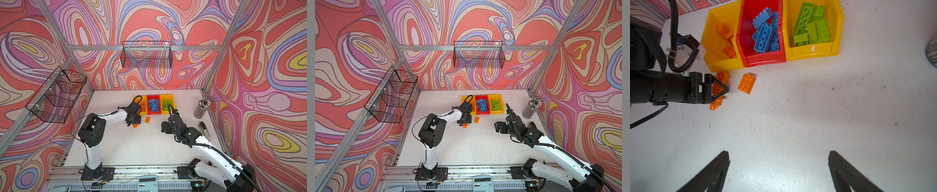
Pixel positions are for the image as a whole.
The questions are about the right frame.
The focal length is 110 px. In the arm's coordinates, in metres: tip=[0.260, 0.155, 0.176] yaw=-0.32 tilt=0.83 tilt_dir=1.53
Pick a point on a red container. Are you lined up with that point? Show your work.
Red container: at (762, 60)
Where the gripper would land if it went straight down: (797, 142)
Gap right in the image ≈ -0.074 m
Gap up in the image ≈ 0.192 m
Image right, in the arm's axes = (cos(yaw), sin(yaw)) = (cos(-0.32), sin(-0.32)) = (0.949, -0.315)
Image up, in the arm's axes = (-sin(yaw), cos(yaw)) = (0.315, 0.949)
Move = gap right × image right + gap up × image up = -0.074 × (0.949, -0.315) + 0.192 × (0.315, 0.949) = (-0.010, 0.206) m
New position = tip + move = (0.260, 0.155) + (-0.010, 0.206) = (0.250, 0.361) m
Distance to move = √((-0.010)² + 0.206²) = 0.206 m
Lined up (within 0.02 m)? 0.206 ≥ 0.02, so no
